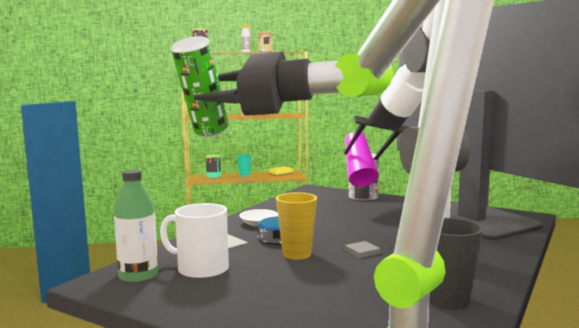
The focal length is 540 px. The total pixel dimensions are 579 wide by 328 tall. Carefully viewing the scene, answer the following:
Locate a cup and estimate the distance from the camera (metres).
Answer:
[457,263], 0.725 metres

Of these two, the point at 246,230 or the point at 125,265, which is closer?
the point at 125,265

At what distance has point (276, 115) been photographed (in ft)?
8.850

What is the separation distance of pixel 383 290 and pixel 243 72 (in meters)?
0.323

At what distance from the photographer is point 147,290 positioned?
82.4cm

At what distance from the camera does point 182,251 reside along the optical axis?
0.872m

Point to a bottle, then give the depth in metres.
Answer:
[135, 229], 0.841 metres

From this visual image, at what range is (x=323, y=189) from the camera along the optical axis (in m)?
1.454

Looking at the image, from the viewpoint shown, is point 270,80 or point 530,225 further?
point 530,225

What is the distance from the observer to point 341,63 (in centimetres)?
68.8

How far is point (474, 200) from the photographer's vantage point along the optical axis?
1.121 metres

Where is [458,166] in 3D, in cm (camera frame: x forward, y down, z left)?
(90.1, 0.4, -28.4)

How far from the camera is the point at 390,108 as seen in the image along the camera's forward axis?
105.9 cm

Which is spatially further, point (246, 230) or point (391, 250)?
point (246, 230)

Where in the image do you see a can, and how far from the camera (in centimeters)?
[199,81], 72.2 centimeters

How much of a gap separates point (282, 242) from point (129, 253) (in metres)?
0.263

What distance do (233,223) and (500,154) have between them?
573mm

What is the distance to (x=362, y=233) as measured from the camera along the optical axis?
1.082 meters

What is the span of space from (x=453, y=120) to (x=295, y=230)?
465mm

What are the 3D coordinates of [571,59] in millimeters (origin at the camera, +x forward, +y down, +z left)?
(931, -181, -491)
